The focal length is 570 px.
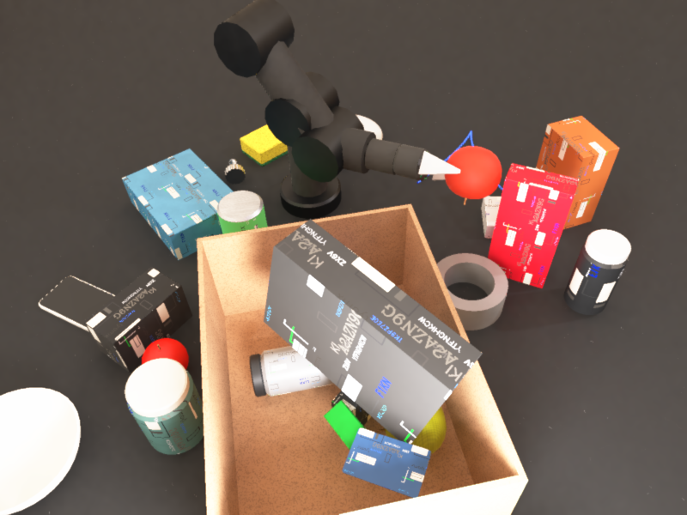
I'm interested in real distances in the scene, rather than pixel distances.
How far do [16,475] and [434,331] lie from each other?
1.872 feet

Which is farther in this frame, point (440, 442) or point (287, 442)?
point (287, 442)

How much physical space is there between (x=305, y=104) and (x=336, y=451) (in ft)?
1.674

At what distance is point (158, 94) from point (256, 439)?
91.9 centimetres

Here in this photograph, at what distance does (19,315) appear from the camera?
912 millimetres

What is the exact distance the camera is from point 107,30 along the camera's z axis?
158.6 centimetres

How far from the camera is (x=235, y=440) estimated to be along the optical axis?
75.4 centimetres

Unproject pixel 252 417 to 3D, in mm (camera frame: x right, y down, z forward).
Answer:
(-124, 217, 776)

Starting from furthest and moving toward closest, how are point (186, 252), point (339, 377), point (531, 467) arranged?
point (186, 252), point (531, 467), point (339, 377)

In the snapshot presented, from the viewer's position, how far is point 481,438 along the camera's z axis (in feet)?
2.111

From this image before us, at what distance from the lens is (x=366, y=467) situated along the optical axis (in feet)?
2.047

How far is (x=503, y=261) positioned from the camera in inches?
35.78

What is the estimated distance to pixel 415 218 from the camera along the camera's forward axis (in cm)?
78.9

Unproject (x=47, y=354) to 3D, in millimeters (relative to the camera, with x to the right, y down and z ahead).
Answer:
(-444, 145, 860)

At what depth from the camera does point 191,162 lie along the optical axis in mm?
1071

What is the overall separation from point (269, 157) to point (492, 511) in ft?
2.576

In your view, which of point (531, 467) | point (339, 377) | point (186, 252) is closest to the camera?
point (339, 377)

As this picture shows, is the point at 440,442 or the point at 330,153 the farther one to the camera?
the point at 330,153

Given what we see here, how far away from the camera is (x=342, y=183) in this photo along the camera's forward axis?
1108 millimetres

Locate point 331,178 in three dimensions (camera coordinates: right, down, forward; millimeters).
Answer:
(-20, -127, 914)

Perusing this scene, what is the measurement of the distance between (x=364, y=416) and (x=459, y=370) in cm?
23.7

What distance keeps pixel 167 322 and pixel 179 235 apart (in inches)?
6.44

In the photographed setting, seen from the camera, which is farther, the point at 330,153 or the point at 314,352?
the point at 330,153
